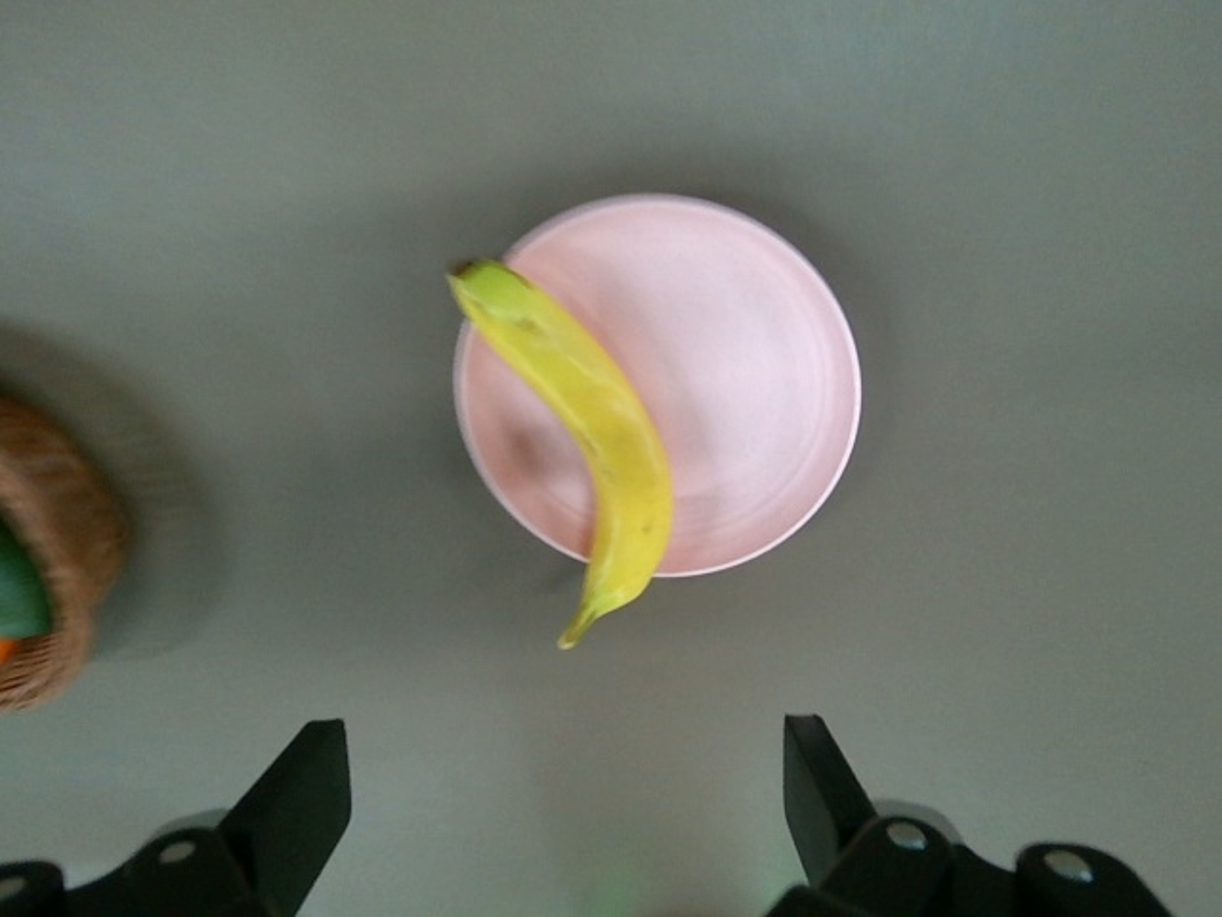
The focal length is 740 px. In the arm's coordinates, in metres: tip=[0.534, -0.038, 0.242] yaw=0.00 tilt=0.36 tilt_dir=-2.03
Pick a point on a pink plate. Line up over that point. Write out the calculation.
Pink plate: pixel (722, 325)
Going straight down, the gripper lands at: (664, 382)
Offset right in the picture ≈ 0.029 m
Offset up in the picture ≈ 0.030 m
Picture right, in the arm's axes = (cos(yaw), sin(yaw)) = (cos(0.00), sin(0.00)) = (1.000, 0.000)
Picture up, in the arm's axes = (-sin(yaw), cos(yaw)) = (0.000, 1.000)
Move = offset right * picture right + offset up * picture up = 0.029 * (1.000, 0.000) + 0.030 * (0.000, 1.000) = (0.029, 0.030) m
New position = tip + move = (0.534, -0.038) + (0.029, 0.030) = (0.563, -0.008) m
Length of the move = sqrt(0.029^2 + 0.030^2) = 0.042 m
Lined up already (within 0.02 m)? 0.042 >= 0.02, so no
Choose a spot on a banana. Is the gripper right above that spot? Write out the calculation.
Banana: pixel (545, 344)
Going straight down, the gripper lands at: (664, 382)
Offset right in the picture ≈ -0.049 m
Offset up in the picture ≈ 0.032 m
Picture right, in the arm's axes = (cos(yaw), sin(yaw)) = (cos(0.00), sin(0.00)) = (1.000, 0.000)
Picture up, in the arm's axes = (-sin(yaw), cos(yaw)) = (0.000, 1.000)
Move = offset right * picture right + offset up * picture up = -0.049 * (1.000, 0.000) + 0.032 * (0.000, 1.000) = (-0.049, 0.032) m
New position = tip + move = (0.534, -0.038) + (-0.049, 0.032) = (0.485, -0.006) m
Length of the move = sqrt((-0.049)^2 + 0.032^2) = 0.059 m
Lined up (within 0.02 m)? 0.059 >= 0.02, so no
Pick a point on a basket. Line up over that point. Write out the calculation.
Basket: pixel (62, 507)
Going straight down, the gripper lands at: (664, 382)
Offset right in the picture ≈ -0.331 m
Offset up in the picture ≈ -0.069 m
Picture right, in the arm's axes = (cos(yaw), sin(yaw)) = (cos(0.00), sin(0.00)) = (1.000, 0.000)
Picture up, in the arm's axes = (-sin(yaw), cos(yaw)) = (0.000, 1.000)
Move = offset right * picture right + offset up * picture up = -0.331 * (1.000, 0.000) + (-0.069) * (0.000, 1.000) = (-0.331, -0.069) m
New position = tip + move = (0.534, -0.038) + (-0.331, -0.069) = (0.203, -0.107) m
Length of the move = sqrt((-0.331)^2 + (-0.069)^2) = 0.338 m
Lined up already (within 0.02 m)? 0.338 >= 0.02, so no
